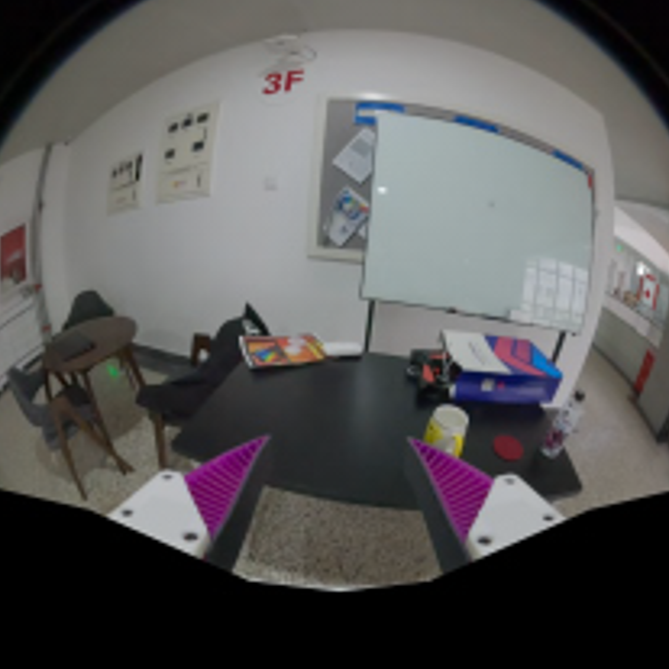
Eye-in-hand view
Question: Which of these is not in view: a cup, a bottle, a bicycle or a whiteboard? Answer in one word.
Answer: Bicycle

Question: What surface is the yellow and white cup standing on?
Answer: The cup is standing on a black table.

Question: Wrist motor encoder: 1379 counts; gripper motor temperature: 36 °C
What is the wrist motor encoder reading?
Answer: 1379 counts

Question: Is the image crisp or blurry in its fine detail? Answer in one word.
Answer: Blurry

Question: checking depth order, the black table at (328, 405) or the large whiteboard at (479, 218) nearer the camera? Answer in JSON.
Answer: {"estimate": "black table"}

